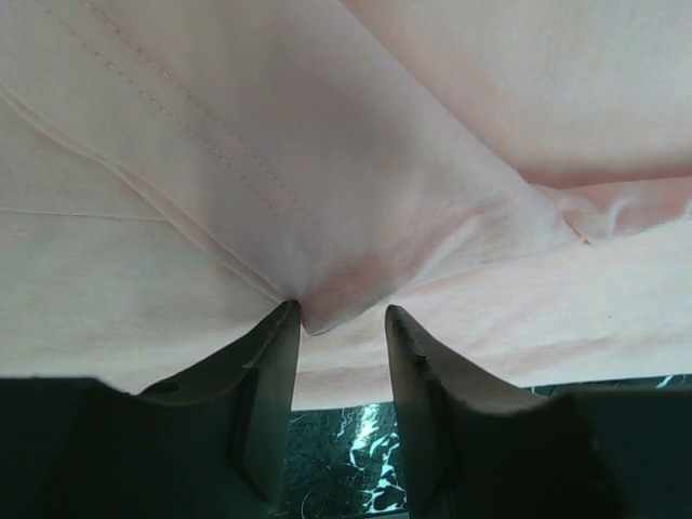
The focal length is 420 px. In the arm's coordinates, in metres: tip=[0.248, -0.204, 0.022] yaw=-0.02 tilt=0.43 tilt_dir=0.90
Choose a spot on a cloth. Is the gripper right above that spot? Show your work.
Cloth: pixel (471, 164)
Where the gripper would land: (341, 315)
Offset right in the picture ≈ 0.039 m
Offset up in the picture ≈ 0.054 m
Picture right, in the arm's axes = (cos(yaw), sin(yaw)) = (cos(-0.02), sin(-0.02)) = (1.000, -0.020)
Picture up, in the arm's axes = (-sin(yaw), cos(yaw)) = (0.020, 1.000)
Move = offset right * picture right + offset up * picture up = 0.039 * (1.000, -0.020) + 0.054 * (0.020, 1.000) = (0.040, 0.053) m
New position = tip + move = (0.248, -0.204) + (0.040, 0.053) = (0.288, -0.151) m
Distance to move = sqrt(0.040^2 + 0.053^2) = 0.066 m
Lined up (within 0.02 m)? 0.066 >= 0.02, so no
